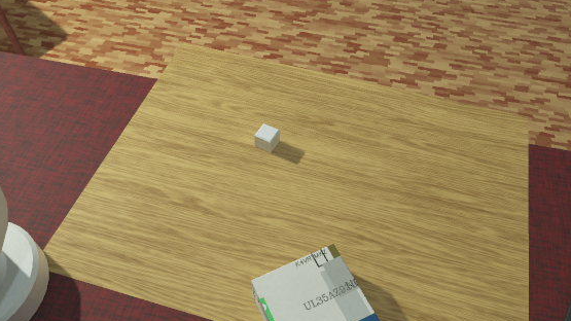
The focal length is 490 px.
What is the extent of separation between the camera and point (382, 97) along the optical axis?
2.211 feet

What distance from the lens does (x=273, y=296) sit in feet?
1.512

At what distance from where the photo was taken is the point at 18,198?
1.877 feet

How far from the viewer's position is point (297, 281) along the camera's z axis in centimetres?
47.0

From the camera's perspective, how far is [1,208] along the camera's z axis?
0.432 meters
